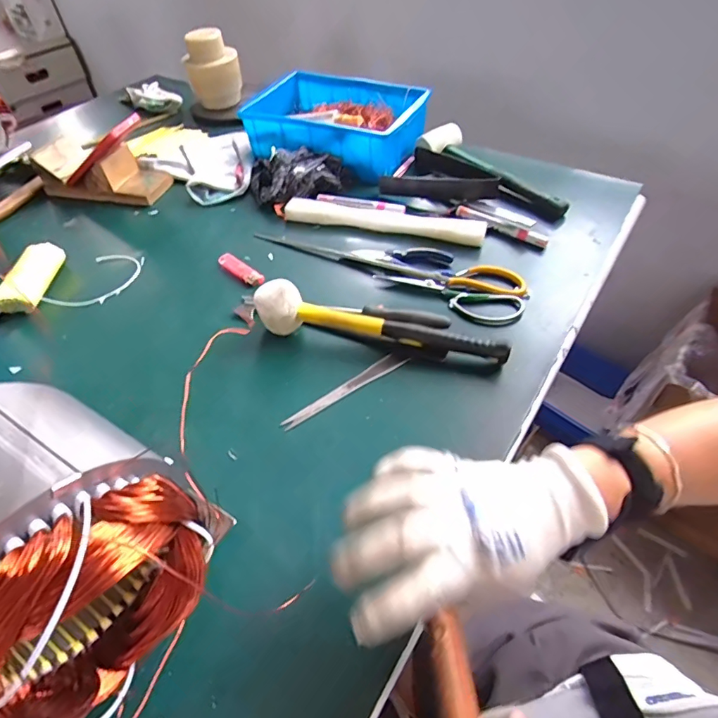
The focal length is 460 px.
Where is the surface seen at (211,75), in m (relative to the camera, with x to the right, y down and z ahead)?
(-0.310, -0.596, 0.985)

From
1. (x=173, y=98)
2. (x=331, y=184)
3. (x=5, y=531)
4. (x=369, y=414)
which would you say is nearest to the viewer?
(x=5, y=531)

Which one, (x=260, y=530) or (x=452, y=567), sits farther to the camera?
(x=260, y=530)

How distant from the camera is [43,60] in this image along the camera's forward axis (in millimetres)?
2091

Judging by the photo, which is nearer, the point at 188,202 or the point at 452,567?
the point at 452,567

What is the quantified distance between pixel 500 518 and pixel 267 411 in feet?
0.897

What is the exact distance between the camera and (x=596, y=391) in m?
1.452

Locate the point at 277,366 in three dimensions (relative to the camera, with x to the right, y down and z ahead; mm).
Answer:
(-91, 8, 521)

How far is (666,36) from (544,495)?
0.591 meters

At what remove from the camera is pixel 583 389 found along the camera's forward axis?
149.0 cm

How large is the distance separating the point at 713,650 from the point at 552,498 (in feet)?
3.628

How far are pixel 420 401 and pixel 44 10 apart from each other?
2.633 m

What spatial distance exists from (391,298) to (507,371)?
0.192 metres

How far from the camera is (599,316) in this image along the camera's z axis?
58.62 inches

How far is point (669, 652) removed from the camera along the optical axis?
1.013 metres

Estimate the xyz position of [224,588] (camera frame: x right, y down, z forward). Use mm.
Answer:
(-108, 185, 371)

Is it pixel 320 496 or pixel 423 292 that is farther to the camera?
pixel 423 292

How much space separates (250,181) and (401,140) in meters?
0.264

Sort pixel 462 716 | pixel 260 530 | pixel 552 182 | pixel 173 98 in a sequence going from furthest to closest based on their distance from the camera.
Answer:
1. pixel 173 98
2. pixel 552 182
3. pixel 260 530
4. pixel 462 716

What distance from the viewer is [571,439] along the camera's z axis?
1.258 meters

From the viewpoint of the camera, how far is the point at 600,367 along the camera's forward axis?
1.463 metres

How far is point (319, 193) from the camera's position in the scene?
2.423 feet

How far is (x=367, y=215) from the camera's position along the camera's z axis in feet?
2.292
